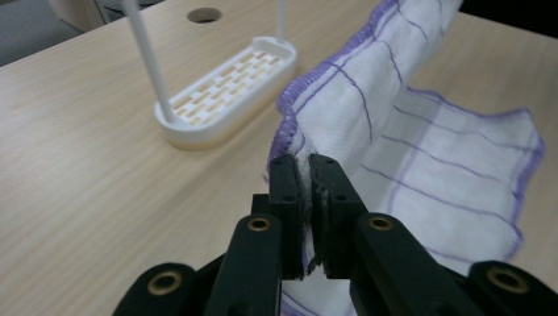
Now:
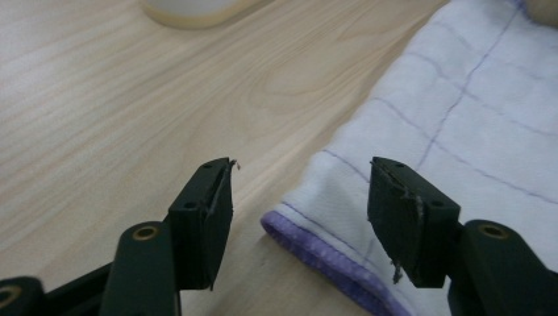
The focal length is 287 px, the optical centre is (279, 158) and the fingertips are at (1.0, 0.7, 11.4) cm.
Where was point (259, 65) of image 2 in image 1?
[253, 173]
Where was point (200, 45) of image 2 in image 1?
[208, 162]
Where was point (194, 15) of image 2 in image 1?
[203, 141]
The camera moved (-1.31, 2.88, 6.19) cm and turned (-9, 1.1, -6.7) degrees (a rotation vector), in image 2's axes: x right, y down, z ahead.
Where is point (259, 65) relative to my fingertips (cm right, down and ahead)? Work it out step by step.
Same point in image 1: (253, 173)
Lens distortion: small
With the camera's turn undone = (253, 173) rotated by (9, -1.1, 6.7) degrees = (248, 124)
Shift in y = 124 − 65 = 59 px
Pixels from centre = 124 − 158 = -34 px
Depth = (focal length × move down − pixels from centre × move ahead) / shift = (287 × 2.88 − (-34) × 6.19) / 59 = (826.56 − (-210.46)) / 59 = 1037.02 / 59 = 17.6 cm
Right of the camera = (x − centre x) × depth / focal length = (259 − 279) × 17.6 / 287 = -1.2 cm
Down from the camera = (y − centre y) × depth / focal length = (65 − 158) × 17.6 / 287 = -5.7 cm
Offset = (right, down, depth) − fingertips = (-1.2, -5.7, 17.6) − (1.0, 0.7, 11.4) = (-2.2, -6.4, 6.2) cm
Between the fingers? no
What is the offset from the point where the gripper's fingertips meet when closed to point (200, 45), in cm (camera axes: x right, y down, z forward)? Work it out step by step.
Same point in image 1: (208, 162)
Lens distortion: small
With the camera's turn undone = (208, 162) rotated by (9, -1.1, 6.7) degrees = (204, 108)
Shift in y = 108 − 45 = 63 px
Pixels from centre = 108 − 158 = -50 px
Depth = (focal length × move down − pixels from centre × move ahead) / shift = (287 × 2.88 − (-50) × 6.19) / 63 = (826.56 − (-309.5)) / 63 = 1136.06 / 63 = 18.0 cm
Right of the camera = (x − centre x) × depth / focal length = (200 − 279) × 18.0 / 287 = -5.0 cm
Down from the camera = (y − centre y) × depth / focal length = (45 − 158) × 18.0 / 287 = -7.1 cm
Offset = (right, down, depth) − fingertips = (-5.0, -7.1, 18.0) − (1.0, 0.7, 11.4) = (-6.0, -7.8, 6.6) cm
Between the fingers? no
